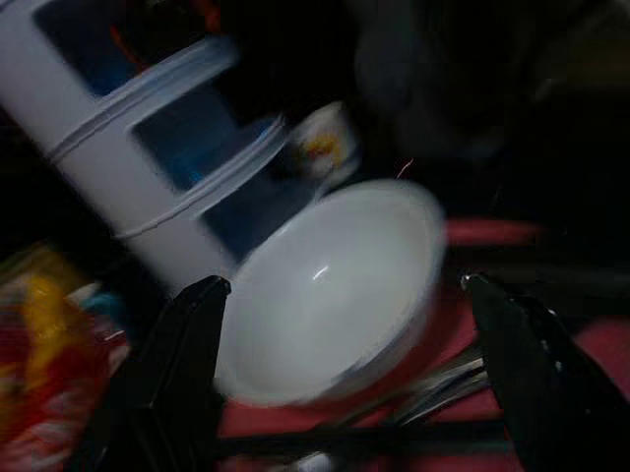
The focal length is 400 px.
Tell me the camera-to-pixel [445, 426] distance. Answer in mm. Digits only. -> 170
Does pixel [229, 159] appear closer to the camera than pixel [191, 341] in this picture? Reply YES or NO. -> NO
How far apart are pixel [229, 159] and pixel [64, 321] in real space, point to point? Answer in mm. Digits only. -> 210
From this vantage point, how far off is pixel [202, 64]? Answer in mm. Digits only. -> 390
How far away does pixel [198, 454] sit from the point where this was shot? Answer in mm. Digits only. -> 75
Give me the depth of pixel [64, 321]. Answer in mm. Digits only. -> 299
